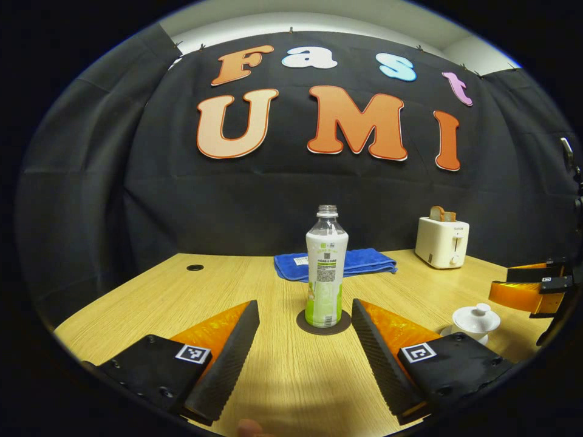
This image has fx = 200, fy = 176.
**How far apart, point to point, are the surface at (311,218) and the surface at (352,181), in meters?**
0.197 m

**how far is it the surface at (248,99) to the surface at (192,273)
(Unit: meters)**
0.674 m

**Could you estimate how far the surface at (311,218) is from the camera, in meters?**
0.630 m

**Looking at this photo, is the surface at (271,311) or the surface at (352,181) farther from where the picture was taken?**
the surface at (352,181)

**please estimate depth for the surface at (248,99)
(Unit: meters)**
0.559 m

